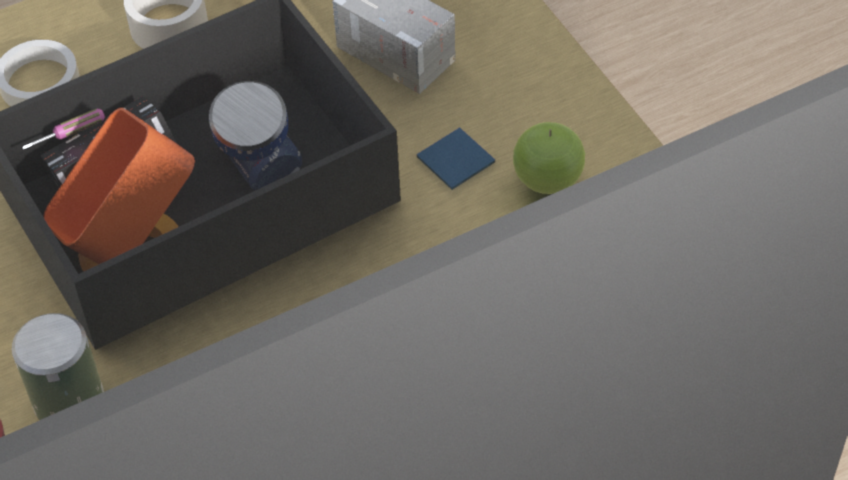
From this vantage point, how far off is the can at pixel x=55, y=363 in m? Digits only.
1.69
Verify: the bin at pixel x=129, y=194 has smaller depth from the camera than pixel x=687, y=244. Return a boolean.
false
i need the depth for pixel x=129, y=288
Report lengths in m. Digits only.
1.79
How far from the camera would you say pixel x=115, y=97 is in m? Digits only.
1.95
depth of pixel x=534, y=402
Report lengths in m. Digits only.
1.47
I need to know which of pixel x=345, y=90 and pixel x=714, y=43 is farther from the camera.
pixel x=714, y=43
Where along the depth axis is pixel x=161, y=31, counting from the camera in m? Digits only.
2.06
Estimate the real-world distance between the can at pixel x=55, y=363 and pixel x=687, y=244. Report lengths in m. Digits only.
0.65
